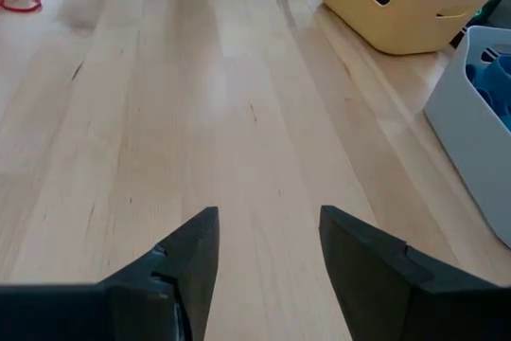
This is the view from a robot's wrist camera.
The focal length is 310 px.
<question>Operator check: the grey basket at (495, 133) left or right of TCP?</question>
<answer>Right</answer>
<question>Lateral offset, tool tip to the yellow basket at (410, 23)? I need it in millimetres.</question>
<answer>Right by 186 millimetres</answer>
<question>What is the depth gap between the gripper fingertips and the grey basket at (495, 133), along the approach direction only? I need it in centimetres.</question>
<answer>12.8 centimetres</answer>
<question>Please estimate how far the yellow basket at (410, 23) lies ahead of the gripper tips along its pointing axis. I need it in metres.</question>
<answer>0.294 metres</answer>
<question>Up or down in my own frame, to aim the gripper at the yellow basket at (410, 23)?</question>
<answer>Up</answer>
